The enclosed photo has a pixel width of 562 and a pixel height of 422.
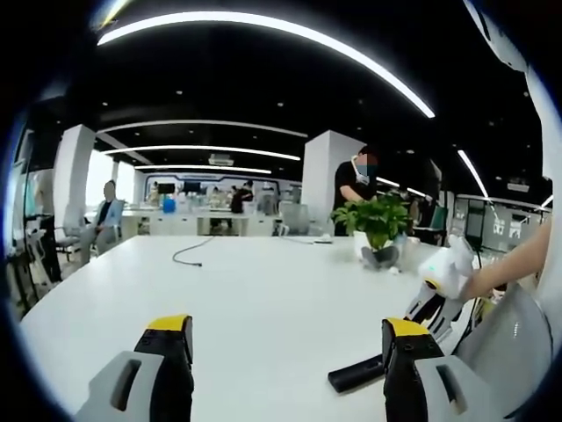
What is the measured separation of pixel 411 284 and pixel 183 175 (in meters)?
5.85

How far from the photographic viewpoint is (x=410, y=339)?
0.07m

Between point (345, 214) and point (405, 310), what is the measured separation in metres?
0.54

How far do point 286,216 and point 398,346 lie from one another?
2972 millimetres

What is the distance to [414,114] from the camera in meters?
2.02

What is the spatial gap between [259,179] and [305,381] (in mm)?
5562

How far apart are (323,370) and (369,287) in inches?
14.24

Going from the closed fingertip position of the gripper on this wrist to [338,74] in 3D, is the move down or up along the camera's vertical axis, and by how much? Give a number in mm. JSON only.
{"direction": "up", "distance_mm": 1933}

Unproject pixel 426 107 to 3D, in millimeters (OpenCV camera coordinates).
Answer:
(1612, -1426, 1398)

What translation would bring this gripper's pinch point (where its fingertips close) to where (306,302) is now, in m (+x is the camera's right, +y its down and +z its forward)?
(0.043, 0.130, 0.299)

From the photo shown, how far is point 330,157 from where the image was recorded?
10.414 feet

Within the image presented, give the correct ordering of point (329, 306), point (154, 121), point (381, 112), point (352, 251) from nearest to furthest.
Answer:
1. point (329, 306)
2. point (352, 251)
3. point (381, 112)
4. point (154, 121)

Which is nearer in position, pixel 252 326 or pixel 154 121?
pixel 252 326

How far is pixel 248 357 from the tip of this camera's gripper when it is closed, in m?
0.19

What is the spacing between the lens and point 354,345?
26.8 centimetres

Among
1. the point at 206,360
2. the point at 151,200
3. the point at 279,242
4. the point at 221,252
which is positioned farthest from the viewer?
the point at 151,200

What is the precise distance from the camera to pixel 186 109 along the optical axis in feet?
7.94

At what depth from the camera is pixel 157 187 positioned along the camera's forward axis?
4.11 meters

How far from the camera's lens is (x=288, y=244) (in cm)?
104.8

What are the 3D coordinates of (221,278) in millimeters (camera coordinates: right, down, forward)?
(-206, 150, 518)

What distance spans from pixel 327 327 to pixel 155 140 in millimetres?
5366

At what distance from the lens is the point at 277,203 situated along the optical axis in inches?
142.34

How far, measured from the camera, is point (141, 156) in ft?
13.32

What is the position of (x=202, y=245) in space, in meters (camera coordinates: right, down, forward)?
(-0.443, 0.089, 0.860)

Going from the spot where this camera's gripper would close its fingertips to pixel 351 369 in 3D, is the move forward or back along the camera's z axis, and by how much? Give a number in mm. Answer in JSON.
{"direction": "forward", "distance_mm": 66}

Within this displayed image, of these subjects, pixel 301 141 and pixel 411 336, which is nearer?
pixel 411 336

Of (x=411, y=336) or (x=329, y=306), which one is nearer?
(x=411, y=336)
